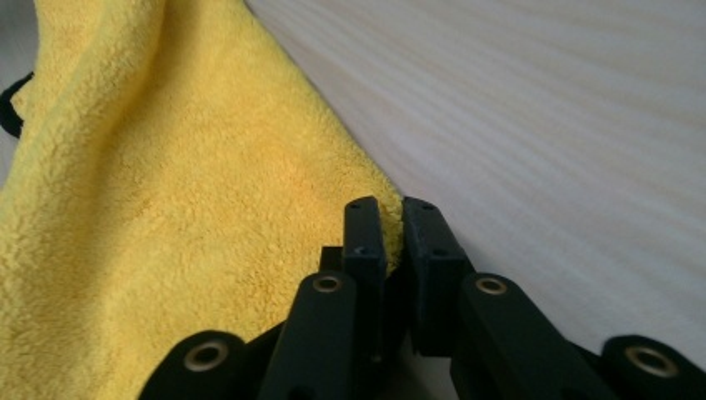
Depth check: which is nearer the camera, the cloth near [183, 207] or point [683, 152]?
Answer:
point [683, 152]
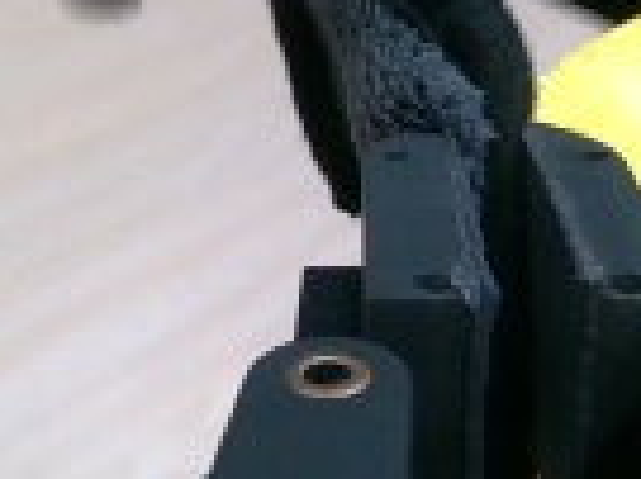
Depth check: which is nearer the camera, the black edging near [462, 7] or point [130, 348]?
Answer:
black edging near [462, 7]
